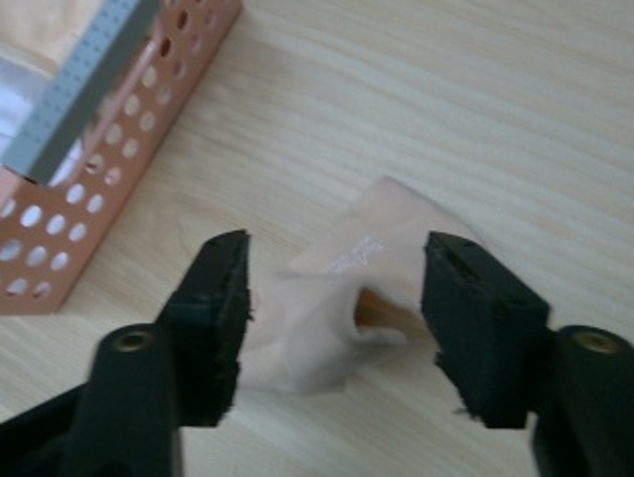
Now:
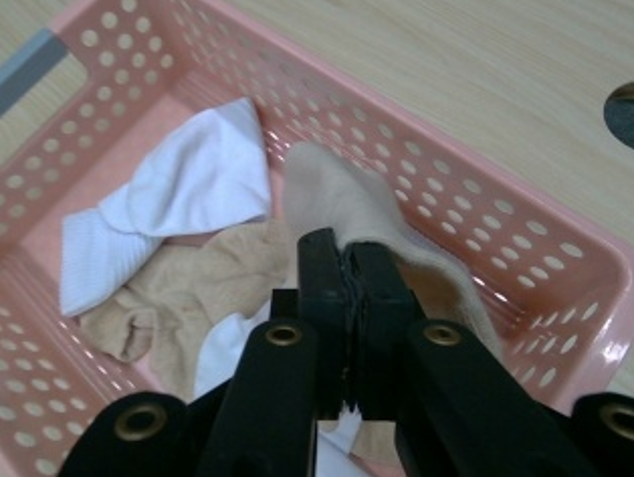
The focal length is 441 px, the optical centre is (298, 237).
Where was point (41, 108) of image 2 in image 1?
out of view
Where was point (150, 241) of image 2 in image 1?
out of view
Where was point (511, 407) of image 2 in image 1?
on the gripper
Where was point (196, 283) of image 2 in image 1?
out of view
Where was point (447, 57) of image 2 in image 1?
out of view
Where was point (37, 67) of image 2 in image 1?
out of view
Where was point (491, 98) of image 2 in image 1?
out of view
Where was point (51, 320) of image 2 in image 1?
out of view
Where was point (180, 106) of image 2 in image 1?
out of view
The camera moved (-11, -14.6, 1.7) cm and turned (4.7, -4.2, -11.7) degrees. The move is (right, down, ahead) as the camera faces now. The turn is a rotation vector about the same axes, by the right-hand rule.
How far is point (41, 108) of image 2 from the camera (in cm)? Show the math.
Match in image 1: out of view, so can't triangulate
Depth by eye ≈ 32.3 cm
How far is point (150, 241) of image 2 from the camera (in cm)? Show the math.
Match in image 1: out of view, so can't triangulate
Depth by eye ≈ 25.4 cm
